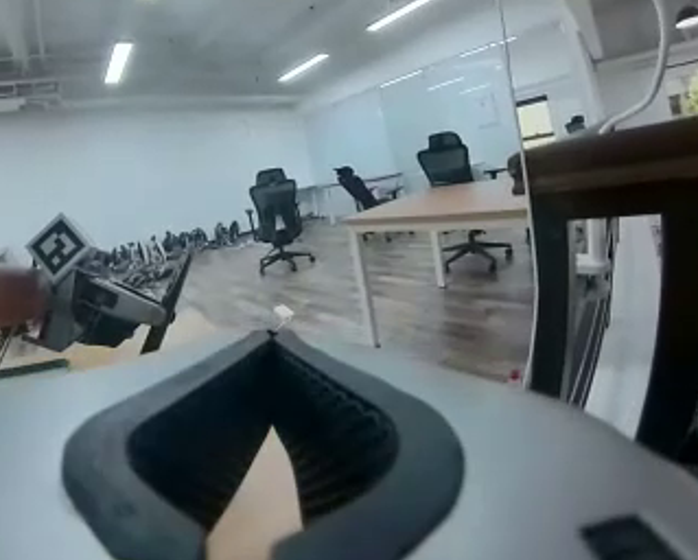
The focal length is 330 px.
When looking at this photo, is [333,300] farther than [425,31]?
No

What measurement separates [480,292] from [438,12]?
4.224m

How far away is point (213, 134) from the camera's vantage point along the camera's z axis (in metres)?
5.166

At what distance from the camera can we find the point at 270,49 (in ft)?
16.011

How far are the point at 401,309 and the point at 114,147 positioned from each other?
4919 millimetres

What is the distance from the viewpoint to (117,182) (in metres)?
4.257

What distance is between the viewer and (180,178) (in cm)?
493.3

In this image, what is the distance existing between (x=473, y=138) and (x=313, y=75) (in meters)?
3.182

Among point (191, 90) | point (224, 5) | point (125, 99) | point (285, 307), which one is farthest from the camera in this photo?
point (191, 90)

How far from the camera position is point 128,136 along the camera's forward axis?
4207 mm

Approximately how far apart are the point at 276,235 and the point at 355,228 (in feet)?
6.199

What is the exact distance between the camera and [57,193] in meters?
3.676

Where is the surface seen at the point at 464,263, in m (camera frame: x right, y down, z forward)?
(1.010, -0.114, 2.946)

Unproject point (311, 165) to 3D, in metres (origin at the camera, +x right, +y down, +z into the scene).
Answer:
(-0.675, -2.173, 6.048)

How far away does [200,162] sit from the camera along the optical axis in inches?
201.05

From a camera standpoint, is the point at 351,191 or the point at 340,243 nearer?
the point at 351,191

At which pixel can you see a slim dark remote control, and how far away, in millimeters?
[158, 331], 376 millimeters

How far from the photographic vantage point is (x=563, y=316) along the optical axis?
373 mm

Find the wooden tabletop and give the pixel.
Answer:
(237, 552)
